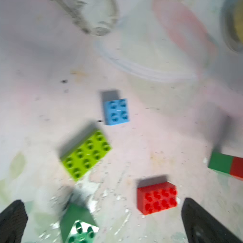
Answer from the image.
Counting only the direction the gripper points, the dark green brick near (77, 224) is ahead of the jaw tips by 5.0 cm.
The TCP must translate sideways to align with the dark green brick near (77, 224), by 3.0 cm to the left.
